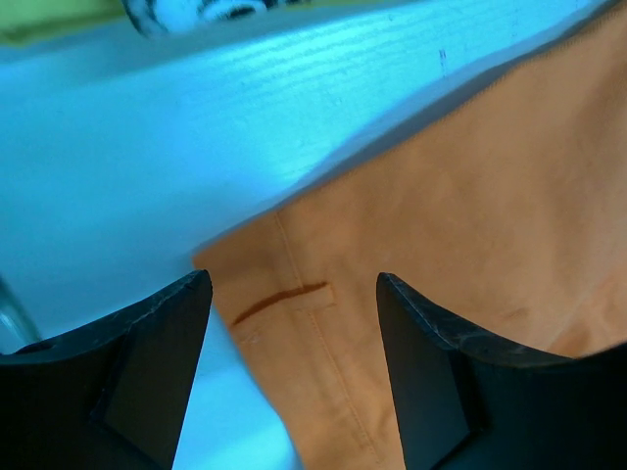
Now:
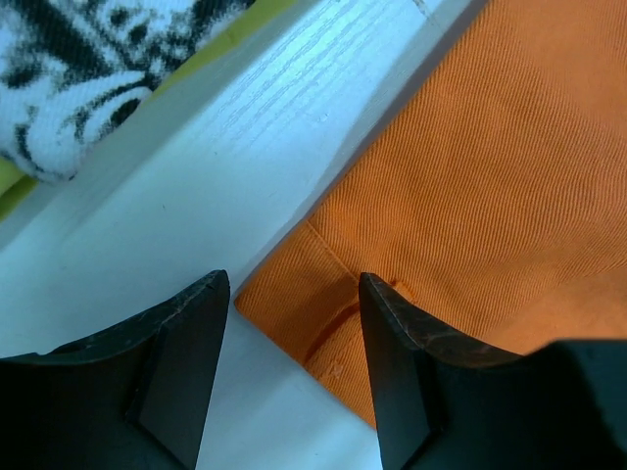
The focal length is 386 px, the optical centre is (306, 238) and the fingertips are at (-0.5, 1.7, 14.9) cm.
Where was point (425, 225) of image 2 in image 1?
[363, 249]
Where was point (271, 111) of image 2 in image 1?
[302, 74]
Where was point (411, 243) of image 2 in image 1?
[348, 258]
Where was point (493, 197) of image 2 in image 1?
[419, 244]
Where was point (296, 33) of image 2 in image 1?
[349, 25]
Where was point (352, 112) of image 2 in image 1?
[360, 109]
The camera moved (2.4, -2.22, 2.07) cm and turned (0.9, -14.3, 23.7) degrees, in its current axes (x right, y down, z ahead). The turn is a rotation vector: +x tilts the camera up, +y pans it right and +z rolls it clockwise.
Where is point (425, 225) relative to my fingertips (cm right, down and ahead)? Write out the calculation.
Same point in image 1: (363, 249)
Lens distortion: small
Corrected for the turn = (363, 249) rotated by (-0.9, 14.3, -23.7) degrees = (465, 210)
Disparity in x = 465 − 425 = 40 px
Pixels from centre = 465 − 306 = 159 px
Depth = (focal length × move right − pixels from centre × move ahead) ÷ disparity = (386 × 2.4 − 159 × 2.07) ÷ 40 = (926.4 − 329.13) ÷ 40 = 597.27 ÷ 40 = 14.9 cm
Right of the camera = (x − centre x) × depth ÷ focal length = (425 − 306) × 14.9 ÷ 386 = 4.6 cm
Down from the camera = (y − centre y) × depth ÷ focal length = (225 − 238) × 14.9 ÷ 386 = -0.5 cm
From the fingertips = (right, down, depth) − fingertips = (4.6, -0.5, 14.9) − (-0.5, 1.7, 14.9) = (5.1, -2.2, 0.0) cm
Between the fingers? no
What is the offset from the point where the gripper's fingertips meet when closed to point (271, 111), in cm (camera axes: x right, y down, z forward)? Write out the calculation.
Same point in image 1: (302, 74)
Lens distortion: small
Corrected for the turn = (302, 74) rotated by (-0.9, 14.3, -23.7) degrees = (331, 76)
Disparity in x = 331 − 271 = 60 px
Pixels from centre = 331 − 306 = 25 px
Depth = (focal length × move right − pixels from centre × move ahead) ÷ disparity = (386 × 2.4 − 25 × 2.07) ÷ 60 = (926.4 − 51.75) ÷ 60 = 874.65 ÷ 60 = 14.6 cm
Right of the camera = (x − centre x) × depth ÷ focal length = (271 − 306) × 14.6 ÷ 386 = -1.3 cm
Down from the camera = (y − centre y) × depth ÷ focal length = (111 − 238) × 14.6 ÷ 386 = -4.8 cm
From the fingertips = (right, down, depth) − fingertips = (-1.3, -4.8, 14.6) − (-0.5, 1.7, 14.9) = (-0.8, -6.5, -0.3) cm
Between the fingers? no
